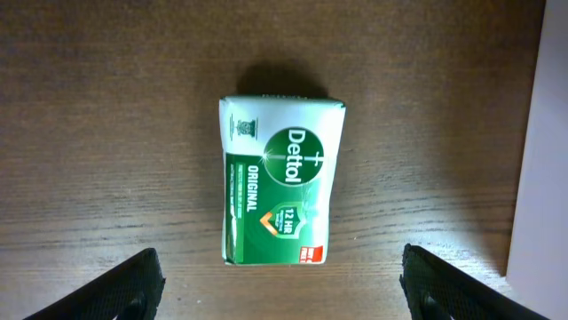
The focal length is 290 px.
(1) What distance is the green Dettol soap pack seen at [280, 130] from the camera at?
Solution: 127 mm
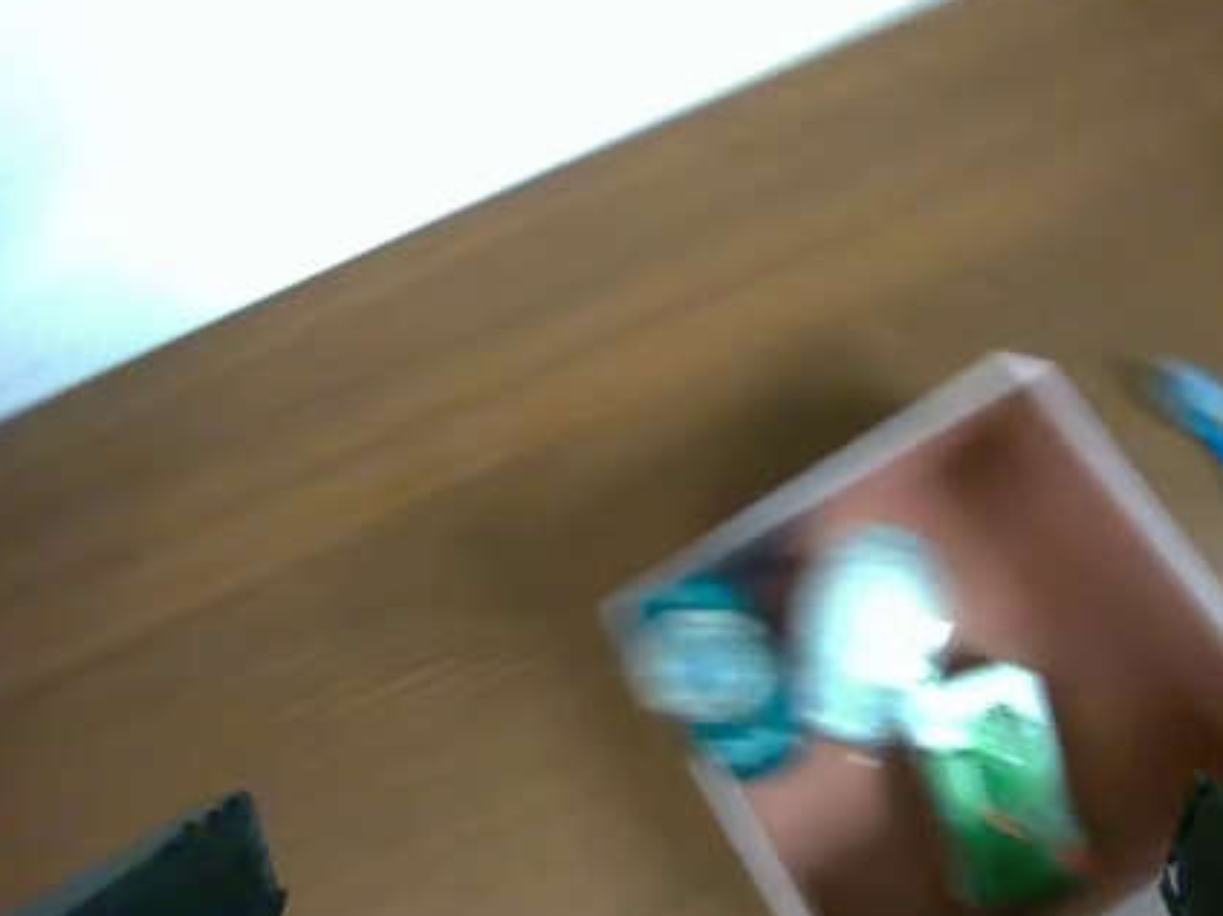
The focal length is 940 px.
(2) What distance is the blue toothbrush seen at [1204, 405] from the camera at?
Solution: 443 mm
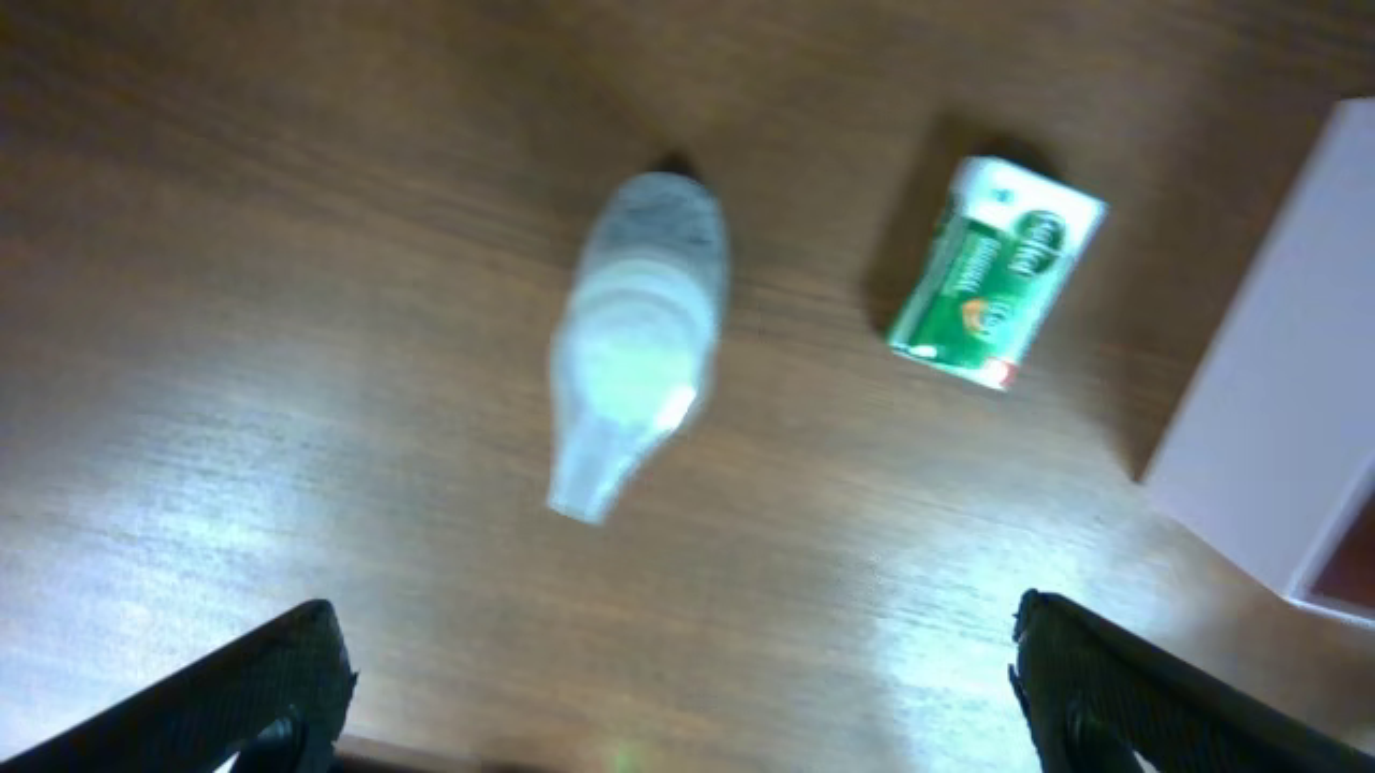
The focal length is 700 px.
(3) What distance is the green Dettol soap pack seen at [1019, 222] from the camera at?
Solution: 282 mm
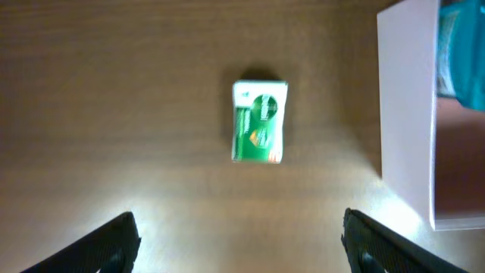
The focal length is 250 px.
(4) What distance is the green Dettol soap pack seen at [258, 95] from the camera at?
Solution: 258 mm
